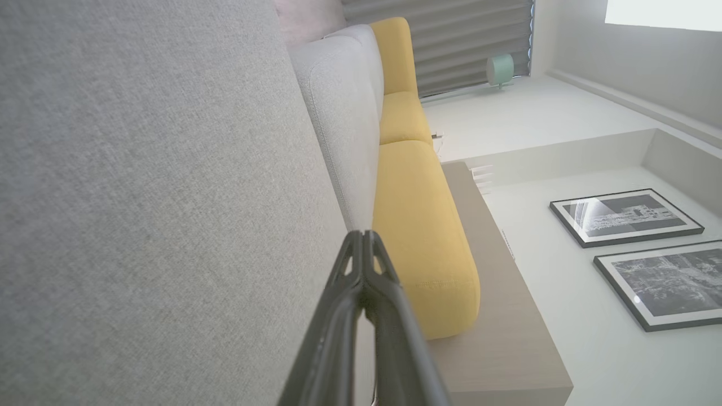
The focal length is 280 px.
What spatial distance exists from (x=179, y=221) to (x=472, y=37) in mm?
3923

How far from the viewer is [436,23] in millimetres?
3117

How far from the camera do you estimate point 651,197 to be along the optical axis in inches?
63.99

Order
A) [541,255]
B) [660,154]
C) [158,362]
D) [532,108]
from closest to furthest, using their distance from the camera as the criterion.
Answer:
[158,362] < [541,255] < [660,154] < [532,108]

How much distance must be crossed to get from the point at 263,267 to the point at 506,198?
207.0 cm

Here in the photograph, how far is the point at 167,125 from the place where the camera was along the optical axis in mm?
158

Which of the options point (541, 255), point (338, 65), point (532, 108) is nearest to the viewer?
point (338, 65)

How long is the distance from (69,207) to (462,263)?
864mm

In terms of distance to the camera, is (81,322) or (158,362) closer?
(81,322)

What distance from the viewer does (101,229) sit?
0.121 meters

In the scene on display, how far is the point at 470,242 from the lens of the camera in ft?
4.348

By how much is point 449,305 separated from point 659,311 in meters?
1.063

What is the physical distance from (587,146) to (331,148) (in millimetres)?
2074

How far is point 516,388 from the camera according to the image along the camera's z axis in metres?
0.792

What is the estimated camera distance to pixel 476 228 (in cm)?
139.5

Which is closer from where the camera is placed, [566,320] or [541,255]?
[566,320]

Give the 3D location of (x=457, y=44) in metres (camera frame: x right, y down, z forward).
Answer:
(1.145, -2.038, 3.220)

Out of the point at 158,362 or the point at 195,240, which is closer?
the point at 158,362

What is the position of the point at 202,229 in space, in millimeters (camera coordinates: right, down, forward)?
(-101, 9, 174)

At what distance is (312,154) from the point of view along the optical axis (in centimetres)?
38.7

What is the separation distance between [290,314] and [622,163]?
8.488ft

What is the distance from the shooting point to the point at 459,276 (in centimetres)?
81.2

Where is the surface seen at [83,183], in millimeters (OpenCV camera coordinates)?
(-122, -14, 115)
